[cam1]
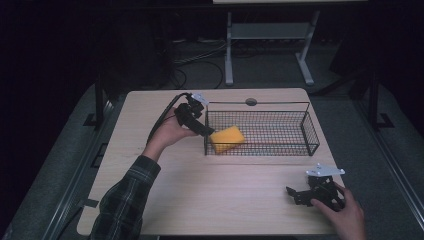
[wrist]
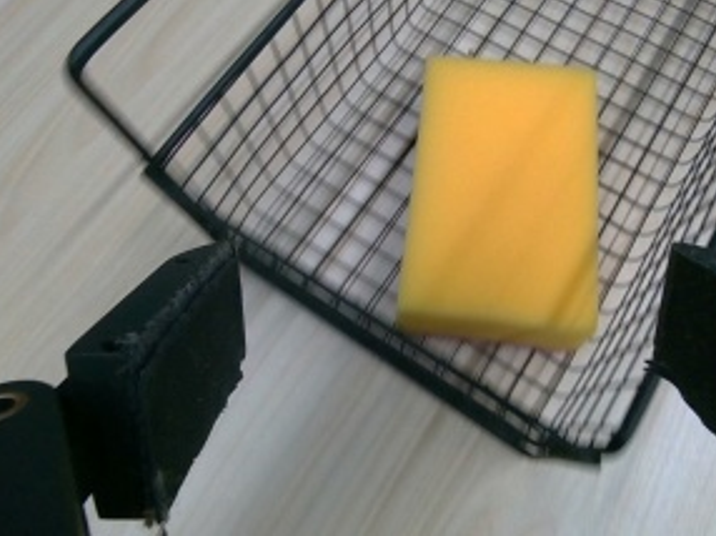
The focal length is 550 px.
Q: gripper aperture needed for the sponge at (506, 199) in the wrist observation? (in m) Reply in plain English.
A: About 0.068 metres.
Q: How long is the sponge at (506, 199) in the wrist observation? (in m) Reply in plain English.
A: Estimated 0.112 metres.
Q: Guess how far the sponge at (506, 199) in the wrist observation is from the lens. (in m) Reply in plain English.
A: Roughly 0.201 metres from the viewpoint.
